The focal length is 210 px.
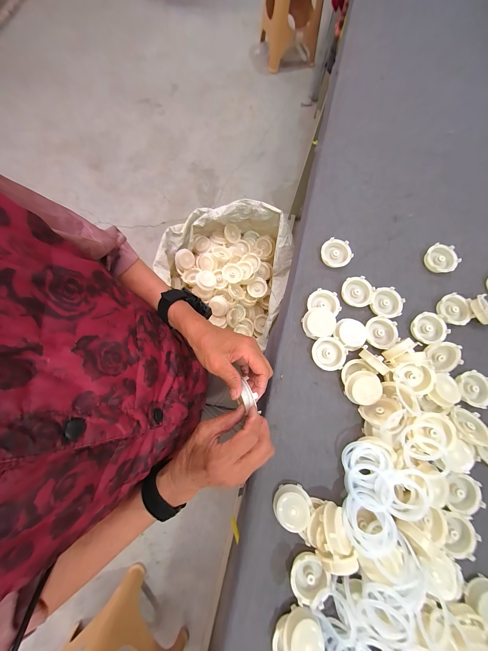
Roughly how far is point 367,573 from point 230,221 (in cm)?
74.3

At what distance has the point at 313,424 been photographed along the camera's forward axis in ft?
1.157

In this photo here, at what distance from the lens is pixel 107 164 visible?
1.327 meters

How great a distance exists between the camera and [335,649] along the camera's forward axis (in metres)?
0.295

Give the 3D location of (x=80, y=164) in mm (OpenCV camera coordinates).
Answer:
(-1085, -1069, 1384)

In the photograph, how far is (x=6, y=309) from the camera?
0.138 metres

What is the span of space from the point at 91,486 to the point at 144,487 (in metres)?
0.100

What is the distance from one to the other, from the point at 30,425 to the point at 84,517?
124 millimetres

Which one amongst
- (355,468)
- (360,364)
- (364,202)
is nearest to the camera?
(355,468)

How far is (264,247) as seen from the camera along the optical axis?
65.4 centimetres

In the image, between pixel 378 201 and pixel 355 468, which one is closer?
pixel 355 468

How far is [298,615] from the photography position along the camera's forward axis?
293 millimetres

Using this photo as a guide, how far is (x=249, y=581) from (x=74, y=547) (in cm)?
26.2

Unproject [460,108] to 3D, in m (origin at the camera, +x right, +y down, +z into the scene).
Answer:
(0.522, -0.523, 0.502)

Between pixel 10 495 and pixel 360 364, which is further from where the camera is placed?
pixel 360 364

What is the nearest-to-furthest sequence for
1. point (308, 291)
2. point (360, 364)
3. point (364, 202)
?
1. point (360, 364)
2. point (308, 291)
3. point (364, 202)

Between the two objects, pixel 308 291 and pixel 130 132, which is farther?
pixel 130 132

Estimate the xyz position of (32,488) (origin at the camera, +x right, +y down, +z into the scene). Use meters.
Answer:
(-0.149, 0.115, 0.147)

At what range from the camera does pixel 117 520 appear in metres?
0.252

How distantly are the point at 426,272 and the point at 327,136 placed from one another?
395mm

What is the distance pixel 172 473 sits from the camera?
26.0 cm

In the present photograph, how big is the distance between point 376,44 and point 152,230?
1146 mm

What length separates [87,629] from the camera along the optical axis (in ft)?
2.423
